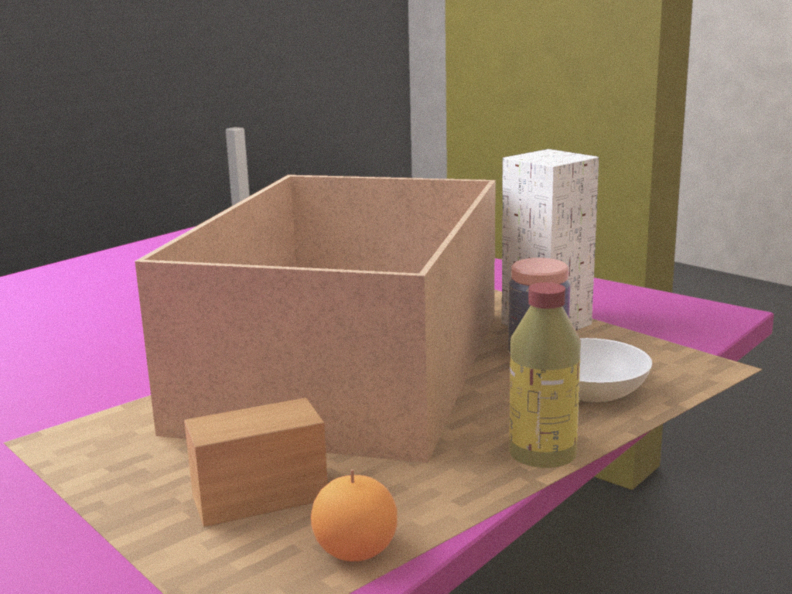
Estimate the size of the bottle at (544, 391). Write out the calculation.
Physical span ≈ 15.8 cm
Endpoints: (543, 467), (546, 282)
Span in the image = √((546 − 543)² + (467 − 282)²) = 185 px
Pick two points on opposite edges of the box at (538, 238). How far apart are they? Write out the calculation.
Physical span ≈ 10.6 cm
Endpoints: (502, 237), (594, 241)
Span in the image = √((594 − 502)² + (241 − 237)²) = 92 px
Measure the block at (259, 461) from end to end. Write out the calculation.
Physical span ≈ 10.6 cm
Endpoints: (190, 474), (325, 449)
Span in the image = √((325 − 190)² + (474 − 449)²) = 137 px
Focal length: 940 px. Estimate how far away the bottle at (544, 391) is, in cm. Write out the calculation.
Depth = focal length × physical span / span in the image = 940 × 15.8 / 185 = 80.3 cm
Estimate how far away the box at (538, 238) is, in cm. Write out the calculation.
Depth = focal length × physical span / span in the image = 940 × 10.6 / 92 = 108.3 cm
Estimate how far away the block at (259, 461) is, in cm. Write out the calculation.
Depth = focal length × physical span / span in the image = 940 × 10.6 / 137 = 72.7 cm
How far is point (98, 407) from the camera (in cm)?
94.0
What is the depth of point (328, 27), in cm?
455.7
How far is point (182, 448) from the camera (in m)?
0.850
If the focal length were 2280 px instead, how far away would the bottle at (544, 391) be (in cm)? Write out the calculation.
Depth = focal length × physical span / span in the image = 2280 × 15.8 / 185 = 194.7 cm
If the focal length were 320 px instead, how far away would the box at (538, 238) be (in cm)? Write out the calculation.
Depth = focal length × physical span / span in the image = 320 × 10.6 / 92 = 36.9 cm
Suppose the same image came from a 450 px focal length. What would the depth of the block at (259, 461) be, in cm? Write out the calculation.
Depth = focal length × physical span / span in the image = 450 × 10.6 / 137 = 34.8 cm
